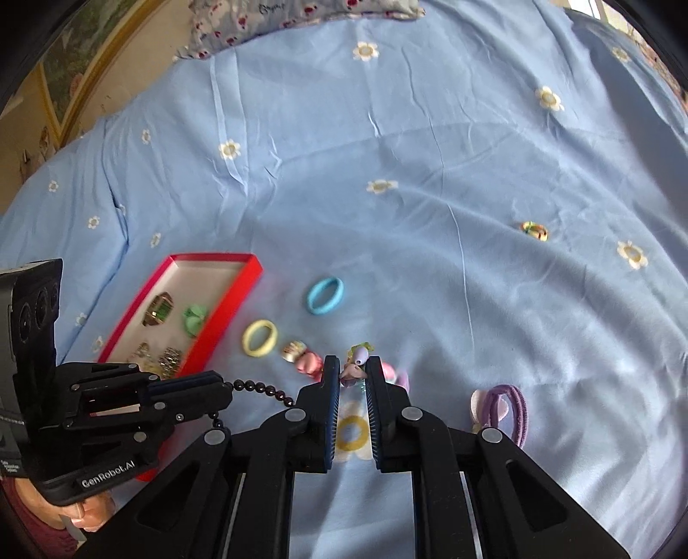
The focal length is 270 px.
> Between the surface at <238, 291> and the surface at <410, 513>, which is at greater depth?
surface at <238, 291>
> Estimate the distance that separates the surface at <488, 279> and the surface at <164, 241>. In m, please. Number only.
0.658
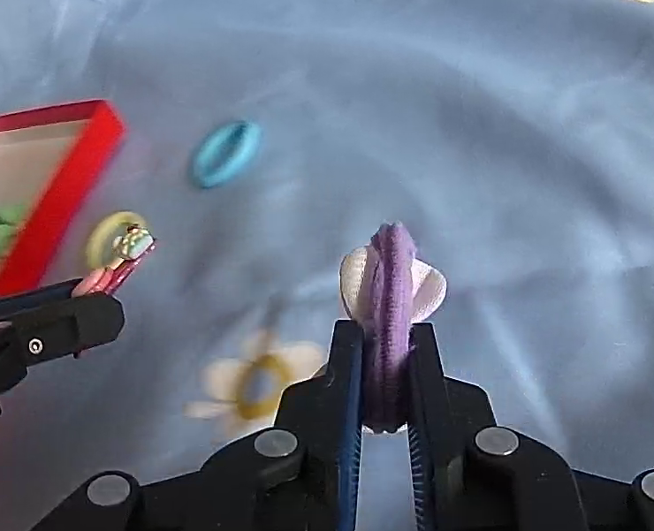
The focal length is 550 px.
> Between the surface at <653, 60> and the surface at <579, 305>, which is at greater depth?
surface at <653, 60>
> Estimate the distance that separates the surface at <3, 322> and the surface at <586, 234>. In m, please. Number only.
0.195
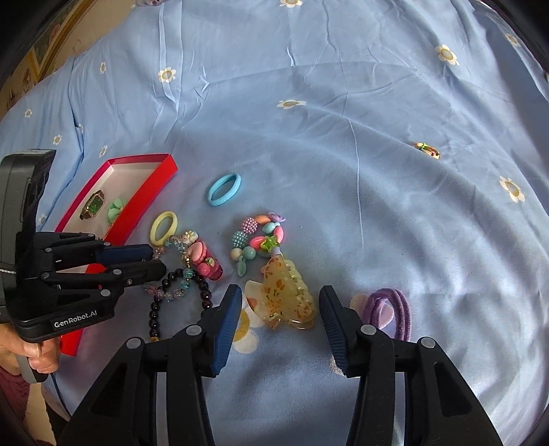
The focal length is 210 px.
> Between the surface at <199, 302> and the surface at <326, 95>, which is at greater depth?
surface at <326, 95>
> Estimate the distance that separates the surface at <394, 155> and the surface at <113, 272>. In m, please. Number only.
0.256
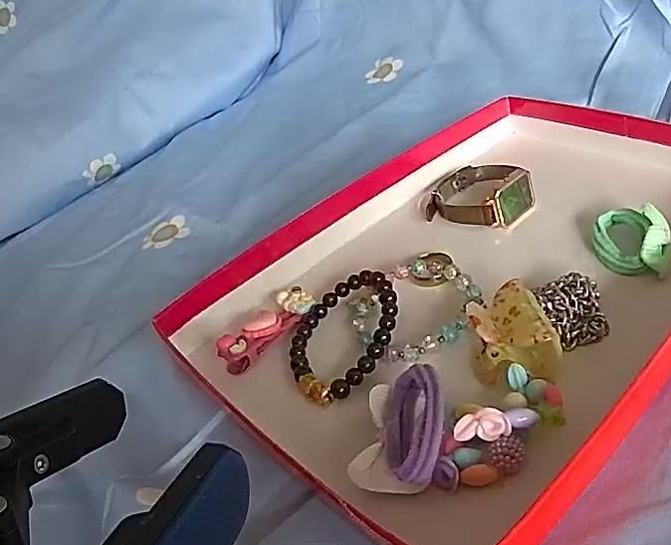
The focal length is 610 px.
> Between the surface at <216, 187> and the surface at <321, 87>, which is at greater depth?
surface at <321, 87>
> Estimate the distance that separates the surface at <65, 491> and the surface at <605, 316>. In m, please. Number only.
0.275
